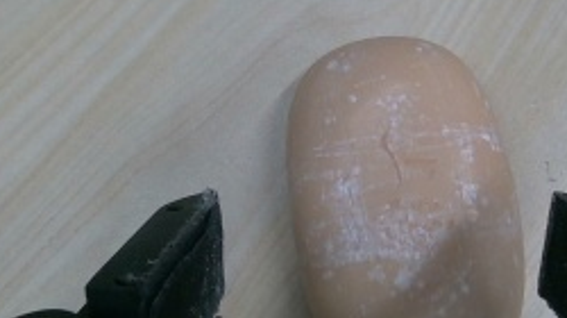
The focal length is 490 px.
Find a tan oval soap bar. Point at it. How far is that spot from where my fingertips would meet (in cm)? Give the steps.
Where the fingertips would meet: pixel (384, 221), depth ≈ 11.2 cm
Tan oval soap bar: pixel (402, 185), depth ≈ 11.8 cm
Ahead = object depth - fingertip depth = 11.8 - 11.2 = 0.6 cm
Right of the fingertips ≈ 0.5 cm
Down from the fingertips ≈ -0.8 cm
Straight-line distance = √(ahead² + right² + down²) = √(0.6² + 0.5² + (-0.8)²) = 1.1 cm
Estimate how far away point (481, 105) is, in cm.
12.9
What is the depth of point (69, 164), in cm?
14.5
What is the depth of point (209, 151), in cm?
14.7
